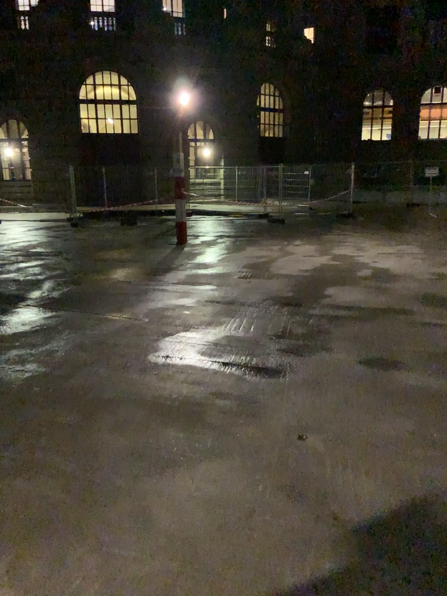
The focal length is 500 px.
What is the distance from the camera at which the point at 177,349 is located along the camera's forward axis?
160 inches

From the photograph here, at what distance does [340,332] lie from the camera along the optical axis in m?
4.50

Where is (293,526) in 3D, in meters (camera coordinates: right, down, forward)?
(0.28, 0.92, 1.94)

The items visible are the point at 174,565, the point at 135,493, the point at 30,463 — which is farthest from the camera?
the point at 30,463

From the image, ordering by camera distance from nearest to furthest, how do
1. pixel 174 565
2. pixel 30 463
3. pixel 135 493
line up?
pixel 174 565
pixel 135 493
pixel 30 463

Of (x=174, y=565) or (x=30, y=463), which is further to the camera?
(x=30, y=463)

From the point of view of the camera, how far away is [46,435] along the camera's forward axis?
2641mm

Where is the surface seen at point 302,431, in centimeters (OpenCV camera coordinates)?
(44, 76, 270)

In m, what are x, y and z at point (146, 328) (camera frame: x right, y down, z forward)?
(-0.71, 0.34, 4.63)

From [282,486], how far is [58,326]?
10.2 ft

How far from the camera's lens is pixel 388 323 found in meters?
4.73

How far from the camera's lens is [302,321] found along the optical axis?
4863 mm

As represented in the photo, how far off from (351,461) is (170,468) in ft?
2.87

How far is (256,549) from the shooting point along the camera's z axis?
5.99 ft

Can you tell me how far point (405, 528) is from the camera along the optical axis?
1.92 meters

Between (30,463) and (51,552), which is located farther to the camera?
(30,463)

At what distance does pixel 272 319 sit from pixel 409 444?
8.20ft

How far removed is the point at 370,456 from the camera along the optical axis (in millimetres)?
2436

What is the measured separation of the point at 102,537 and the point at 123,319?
315 cm

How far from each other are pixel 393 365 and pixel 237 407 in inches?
53.7

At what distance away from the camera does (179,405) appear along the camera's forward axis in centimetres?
303

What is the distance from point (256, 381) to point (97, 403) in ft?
3.47
